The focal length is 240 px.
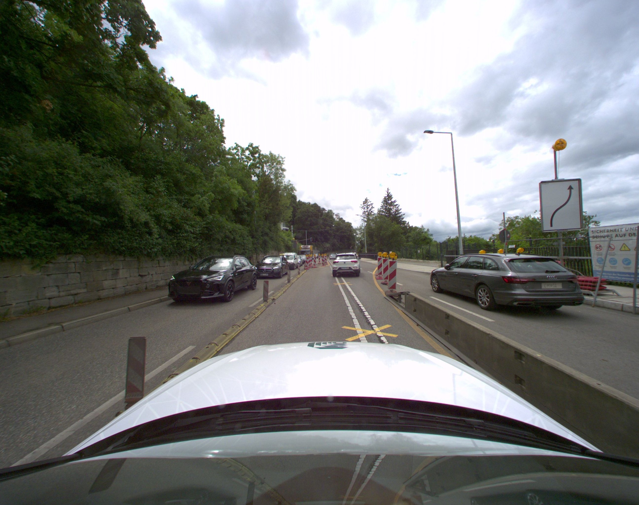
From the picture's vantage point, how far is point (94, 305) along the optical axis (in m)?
6.65

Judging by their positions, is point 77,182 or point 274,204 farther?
point 274,204

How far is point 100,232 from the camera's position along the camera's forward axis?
24.6 feet

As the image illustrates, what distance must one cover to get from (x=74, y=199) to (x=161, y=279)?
5.07m

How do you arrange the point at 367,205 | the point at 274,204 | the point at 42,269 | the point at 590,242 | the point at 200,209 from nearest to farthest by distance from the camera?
the point at 42,269 → the point at 590,242 → the point at 200,209 → the point at 274,204 → the point at 367,205

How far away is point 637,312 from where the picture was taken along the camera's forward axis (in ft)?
17.9

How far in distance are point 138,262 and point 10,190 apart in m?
3.71

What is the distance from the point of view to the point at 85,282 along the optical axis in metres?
7.00

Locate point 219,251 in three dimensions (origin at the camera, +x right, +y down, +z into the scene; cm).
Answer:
(-719, 4, 1642)

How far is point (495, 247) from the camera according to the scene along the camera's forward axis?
14.0 meters

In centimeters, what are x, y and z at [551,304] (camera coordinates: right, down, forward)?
(565, 130, 594)

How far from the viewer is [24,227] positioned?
221 inches

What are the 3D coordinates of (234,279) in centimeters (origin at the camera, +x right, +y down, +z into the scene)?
(-315, 98, 845)

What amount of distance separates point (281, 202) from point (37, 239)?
27.5 m

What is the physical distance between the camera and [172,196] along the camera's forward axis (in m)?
12.4

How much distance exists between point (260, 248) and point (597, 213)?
110ft

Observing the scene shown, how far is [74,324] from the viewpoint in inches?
198

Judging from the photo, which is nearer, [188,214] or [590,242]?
[590,242]

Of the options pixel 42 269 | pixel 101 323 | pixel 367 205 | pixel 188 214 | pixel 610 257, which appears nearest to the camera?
pixel 101 323

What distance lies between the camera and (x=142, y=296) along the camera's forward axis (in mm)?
8213

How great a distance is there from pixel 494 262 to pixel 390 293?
9.82 feet

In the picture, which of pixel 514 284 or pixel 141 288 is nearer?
pixel 514 284

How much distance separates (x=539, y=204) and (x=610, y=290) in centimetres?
296
